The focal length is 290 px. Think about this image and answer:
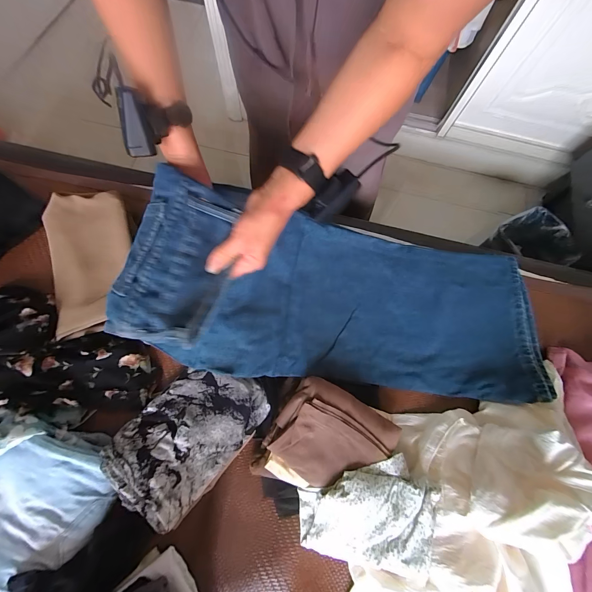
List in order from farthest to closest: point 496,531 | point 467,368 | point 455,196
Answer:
point 455,196 > point 467,368 > point 496,531

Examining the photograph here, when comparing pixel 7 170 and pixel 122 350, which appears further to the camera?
pixel 7 170

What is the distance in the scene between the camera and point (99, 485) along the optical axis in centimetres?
47.6

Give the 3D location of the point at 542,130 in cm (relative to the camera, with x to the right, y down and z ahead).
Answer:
(79.1, -53.1, 89.9)

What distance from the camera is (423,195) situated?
119.4cm

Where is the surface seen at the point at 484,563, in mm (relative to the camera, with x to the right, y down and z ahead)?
(270, 383, 417)

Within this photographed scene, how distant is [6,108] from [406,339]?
1.53 meters

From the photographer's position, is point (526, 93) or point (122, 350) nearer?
point (122, 350)

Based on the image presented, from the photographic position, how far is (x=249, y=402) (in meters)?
0.52

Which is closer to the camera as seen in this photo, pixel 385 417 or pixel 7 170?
pixel 385 417

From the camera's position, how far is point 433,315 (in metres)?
0.59

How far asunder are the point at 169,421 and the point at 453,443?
0.50 meters

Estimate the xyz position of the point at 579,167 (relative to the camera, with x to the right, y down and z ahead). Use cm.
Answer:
(85.8, -38.8, 84.9)

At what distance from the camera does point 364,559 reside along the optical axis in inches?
18.27

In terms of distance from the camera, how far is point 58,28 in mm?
1164

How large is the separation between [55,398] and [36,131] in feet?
3.78

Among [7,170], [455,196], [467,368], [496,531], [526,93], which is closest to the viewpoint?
[496,531]

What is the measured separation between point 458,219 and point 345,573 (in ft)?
3.70

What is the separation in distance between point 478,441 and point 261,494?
387mm

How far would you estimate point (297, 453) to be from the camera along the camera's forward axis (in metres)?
0.48

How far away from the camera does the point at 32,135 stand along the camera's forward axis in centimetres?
109.6

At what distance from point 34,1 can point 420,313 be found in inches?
69.63

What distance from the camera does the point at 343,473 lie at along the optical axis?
0.48 m
